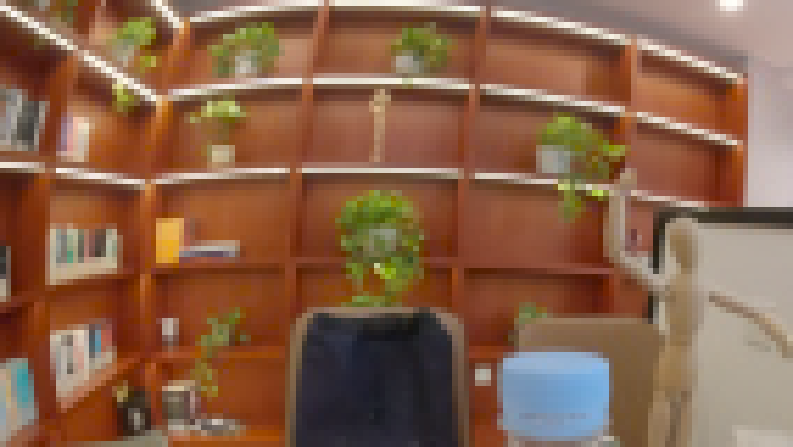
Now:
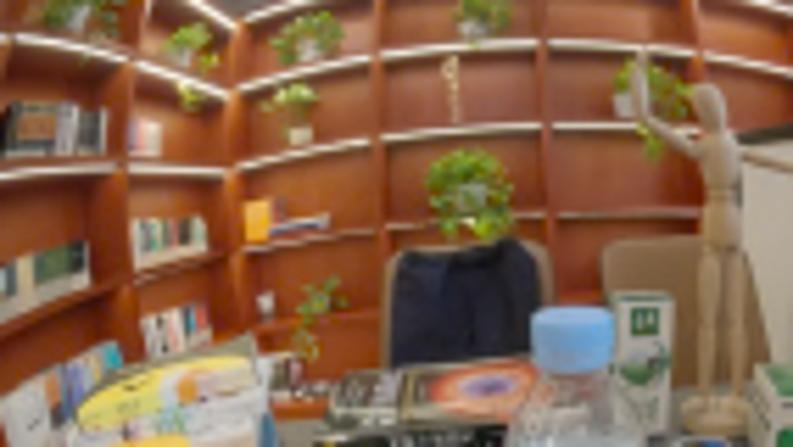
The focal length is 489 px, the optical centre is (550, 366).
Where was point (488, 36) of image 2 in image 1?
[422, 73]
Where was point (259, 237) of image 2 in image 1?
[169, 258]
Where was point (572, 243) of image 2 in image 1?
[478, 296]
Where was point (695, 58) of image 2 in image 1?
[626, 117]
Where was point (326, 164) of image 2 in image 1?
[243, 189]
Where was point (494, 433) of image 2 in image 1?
out of view
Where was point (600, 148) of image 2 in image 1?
[517, 201]
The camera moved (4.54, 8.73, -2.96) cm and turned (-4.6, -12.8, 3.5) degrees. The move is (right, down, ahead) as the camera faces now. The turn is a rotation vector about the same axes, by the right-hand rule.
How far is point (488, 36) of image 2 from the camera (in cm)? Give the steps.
Same point in image 1: (422, 73)
Lens distortion: too large to triangulate
Estimated depth: about 194.6 cm
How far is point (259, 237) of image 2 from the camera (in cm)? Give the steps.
Same point in image 1: (169, 258)
Lens distortion: too large to triangulate
Estimated depth: about 213.6 cm
